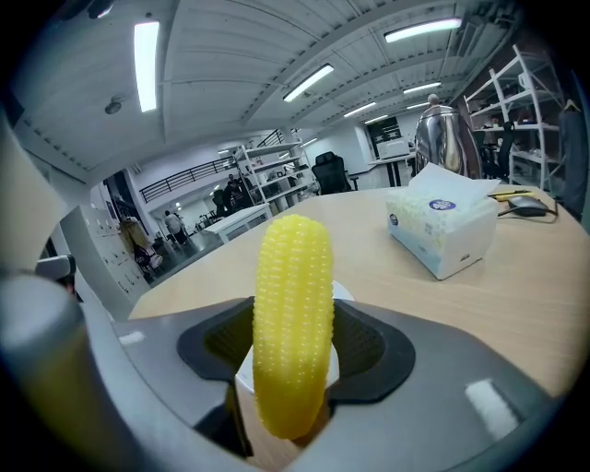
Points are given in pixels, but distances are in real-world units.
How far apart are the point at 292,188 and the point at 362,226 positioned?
3.571 metres

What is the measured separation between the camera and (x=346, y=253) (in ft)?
0.763

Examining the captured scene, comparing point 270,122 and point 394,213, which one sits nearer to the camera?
point 394,213

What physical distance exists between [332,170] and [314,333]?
2.235m

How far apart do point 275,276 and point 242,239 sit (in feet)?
1.689

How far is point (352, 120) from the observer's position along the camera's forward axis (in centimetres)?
439.4

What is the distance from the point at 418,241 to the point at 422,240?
1.2cm

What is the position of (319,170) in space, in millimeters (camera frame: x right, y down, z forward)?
(390, -942, 2076)

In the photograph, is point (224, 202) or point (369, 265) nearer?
point (369, 265)

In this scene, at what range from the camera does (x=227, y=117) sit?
2529 millimetres

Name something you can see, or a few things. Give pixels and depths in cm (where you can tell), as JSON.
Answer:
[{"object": "plate", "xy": [343, 293]}, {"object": "corn cob", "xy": [291, 317], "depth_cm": 7.5}]

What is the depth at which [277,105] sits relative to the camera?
9.321 feet

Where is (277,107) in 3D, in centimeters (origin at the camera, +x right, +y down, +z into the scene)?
(-46.2, -319.2, 291.7)

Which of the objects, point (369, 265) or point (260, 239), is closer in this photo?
point (369, 265)

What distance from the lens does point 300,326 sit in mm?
75

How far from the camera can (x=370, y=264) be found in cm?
18.8

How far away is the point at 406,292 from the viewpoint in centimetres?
12.2

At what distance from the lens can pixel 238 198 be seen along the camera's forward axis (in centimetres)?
390.7
